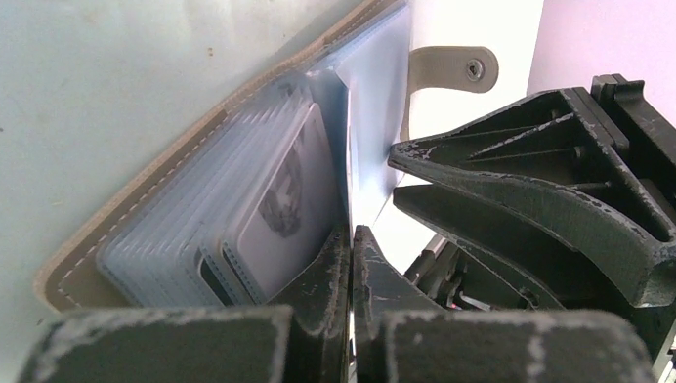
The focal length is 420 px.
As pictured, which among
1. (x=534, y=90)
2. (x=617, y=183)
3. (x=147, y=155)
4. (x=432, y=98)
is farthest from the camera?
(x=534, y=90)

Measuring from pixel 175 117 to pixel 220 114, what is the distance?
0.040 ft

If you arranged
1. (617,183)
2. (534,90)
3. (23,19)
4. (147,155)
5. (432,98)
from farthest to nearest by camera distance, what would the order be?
(534,90) > (432,98) > (617,183) > (147,155) > (23,19)

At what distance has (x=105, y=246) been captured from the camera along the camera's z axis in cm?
8.8

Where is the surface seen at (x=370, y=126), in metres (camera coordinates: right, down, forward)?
(0.013, -0.026, 0.168)

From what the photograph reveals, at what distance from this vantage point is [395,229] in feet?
0.807

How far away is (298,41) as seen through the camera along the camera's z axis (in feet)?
0.435

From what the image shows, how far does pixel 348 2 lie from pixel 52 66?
0.102 meters

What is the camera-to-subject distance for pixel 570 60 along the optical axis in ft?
1.789

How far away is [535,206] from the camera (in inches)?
5.62

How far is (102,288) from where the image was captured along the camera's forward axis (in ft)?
0.293

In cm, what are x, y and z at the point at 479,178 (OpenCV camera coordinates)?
(5.5, -0.5, 16.0)

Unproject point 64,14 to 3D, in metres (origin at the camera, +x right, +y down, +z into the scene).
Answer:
(-0.050, -0.032, 0.077)

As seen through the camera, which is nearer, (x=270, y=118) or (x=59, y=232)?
(x=59, y=232)

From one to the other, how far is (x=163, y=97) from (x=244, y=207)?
32 millimetres

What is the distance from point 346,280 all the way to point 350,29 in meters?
0.089

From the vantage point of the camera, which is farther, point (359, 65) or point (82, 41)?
point (359, 65)

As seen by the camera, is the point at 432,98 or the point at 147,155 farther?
the point at 432,98

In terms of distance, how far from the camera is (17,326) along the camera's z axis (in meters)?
0.085

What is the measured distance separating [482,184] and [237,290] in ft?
0.333

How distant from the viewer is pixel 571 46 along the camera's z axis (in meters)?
0.538

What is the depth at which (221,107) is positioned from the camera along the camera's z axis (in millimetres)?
112

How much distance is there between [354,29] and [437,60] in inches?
2.61
